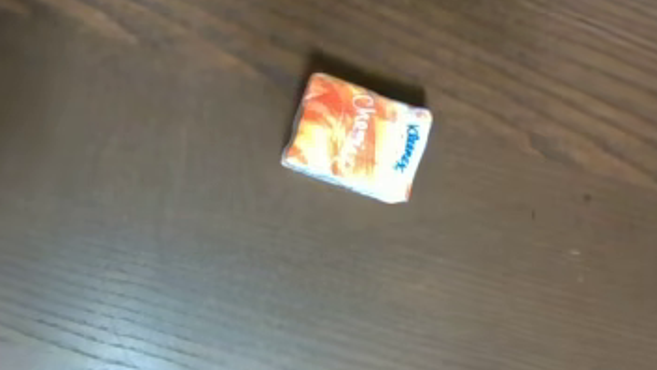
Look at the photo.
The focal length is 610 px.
### Guess how far the orange packet at pixel (357, 142) is from the lens. I need it in centimeters. Leave out the unit.
33.4

### How wide does the hand have to open to take the orange packet at pixel (357, 142)? I need it in centimeters. Leave out the unit.
7.2

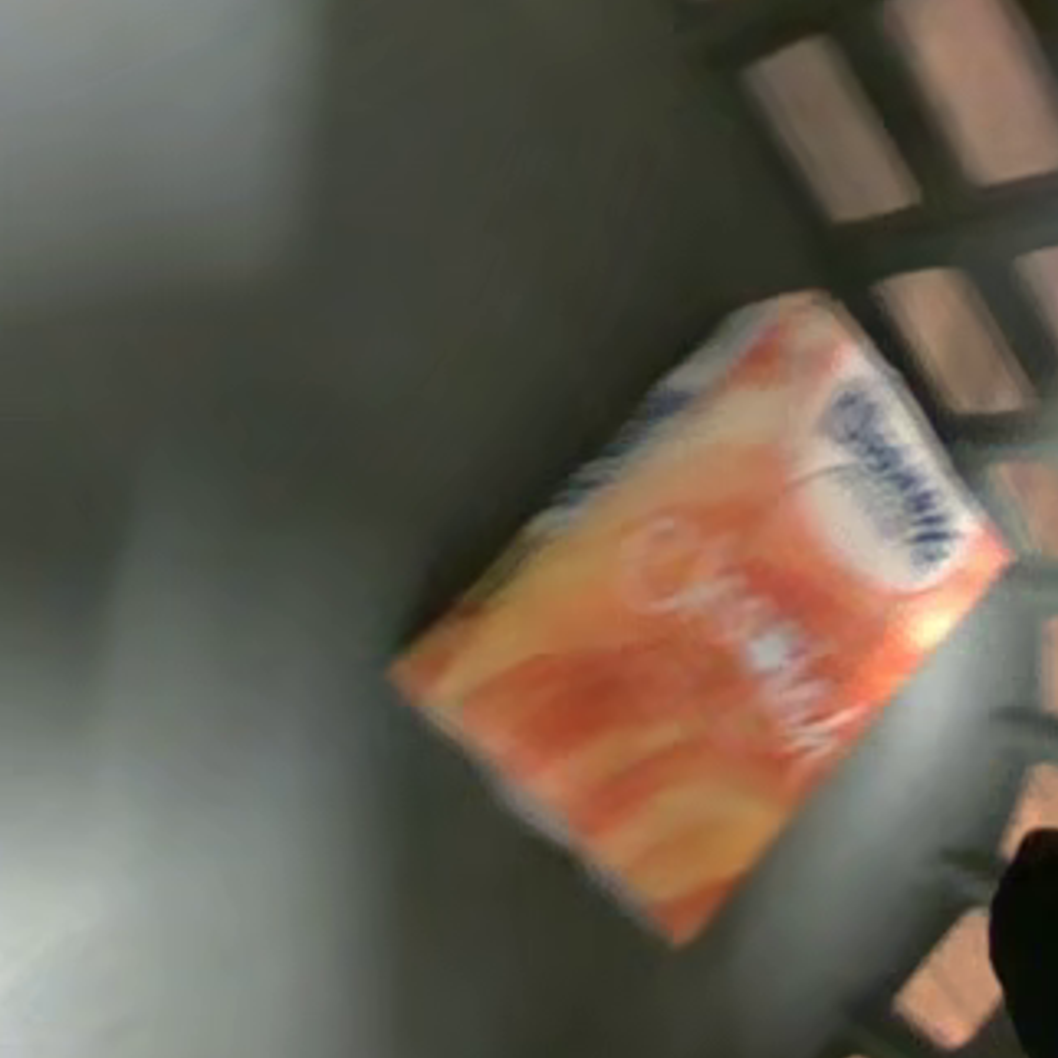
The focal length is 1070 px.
### Guess how far the orange packet at pixel (714, 606) is from the lens. I need it in centimeters. Leave out the unit.
13.8

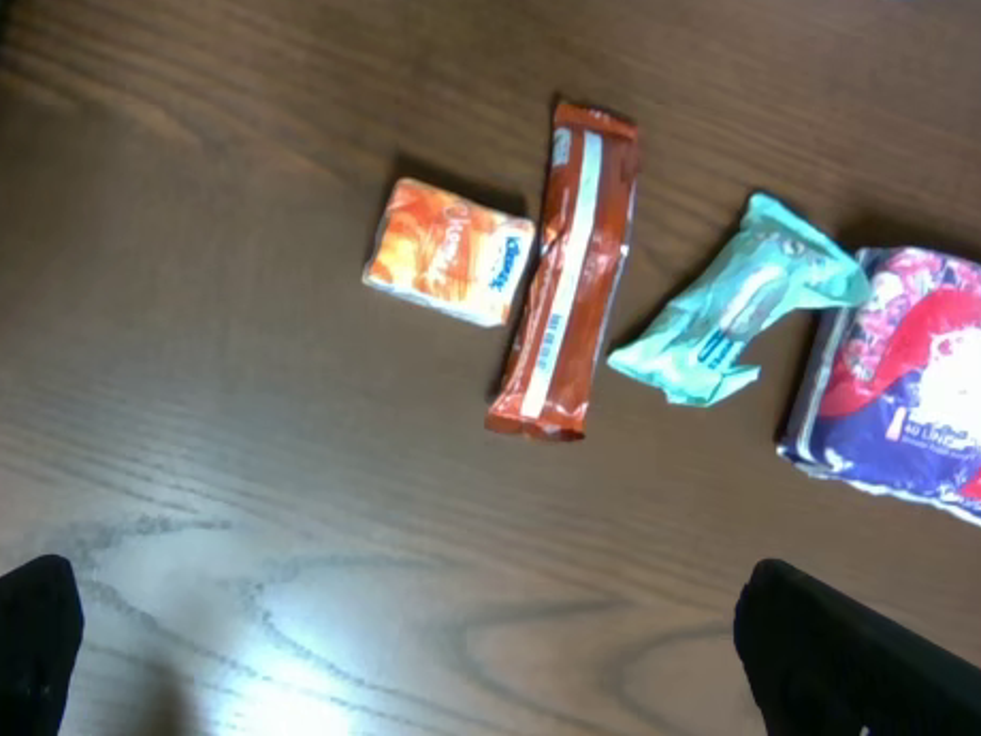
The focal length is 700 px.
### Guess how far the mint-green packet at pixel (779, 269) is from the lens. I need it in centimeters. Leave out the unit.
34.4

